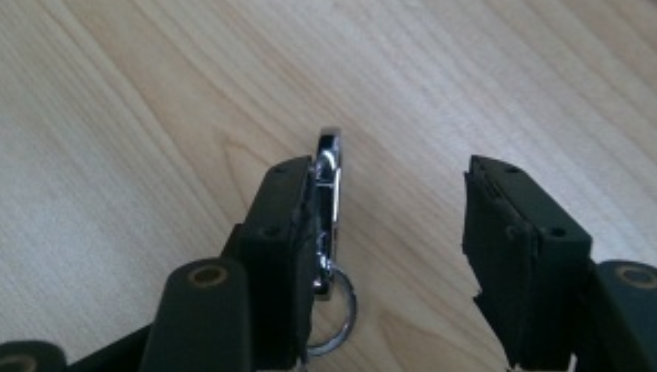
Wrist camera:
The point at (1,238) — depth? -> 15.5 centimetres.
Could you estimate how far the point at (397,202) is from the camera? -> 14.7 centimetres.
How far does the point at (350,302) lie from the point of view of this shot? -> 14.6 centimetres.
